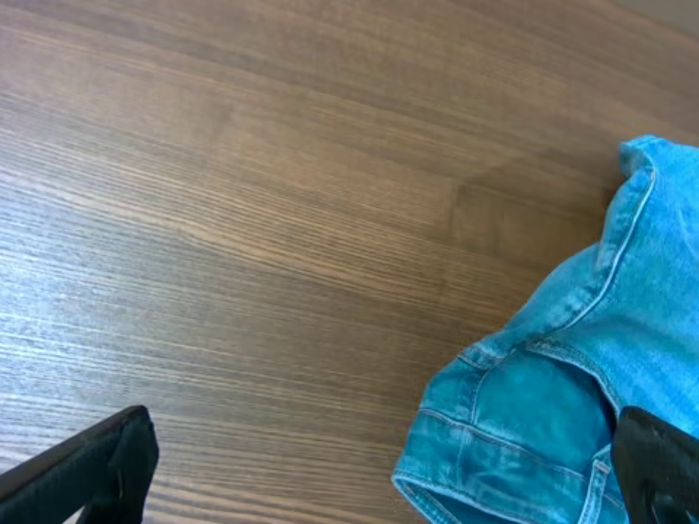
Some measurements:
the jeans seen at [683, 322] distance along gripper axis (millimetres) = 153
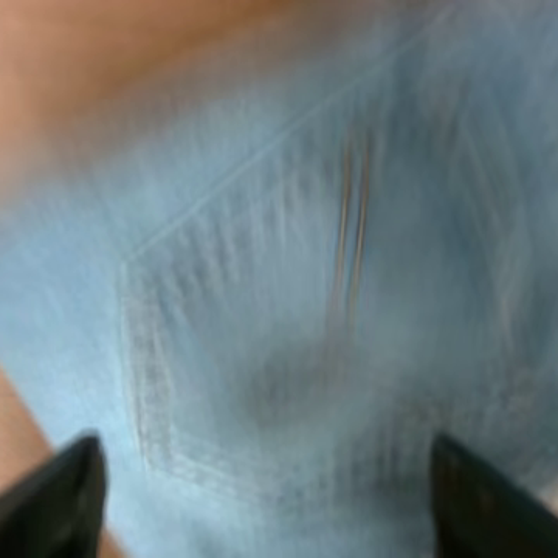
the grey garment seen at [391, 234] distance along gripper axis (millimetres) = 128
